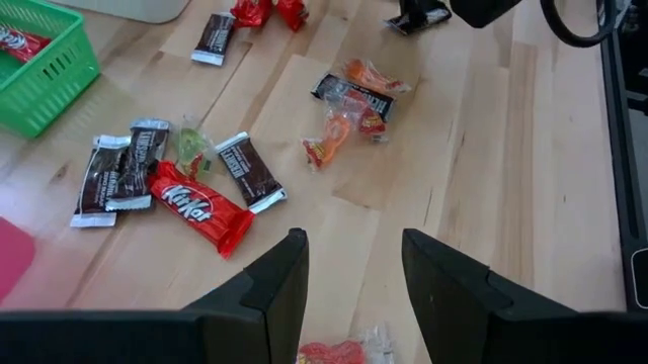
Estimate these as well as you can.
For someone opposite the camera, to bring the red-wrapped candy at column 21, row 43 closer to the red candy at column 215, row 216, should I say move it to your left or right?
left
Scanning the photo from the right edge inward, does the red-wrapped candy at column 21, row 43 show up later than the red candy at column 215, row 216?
yes
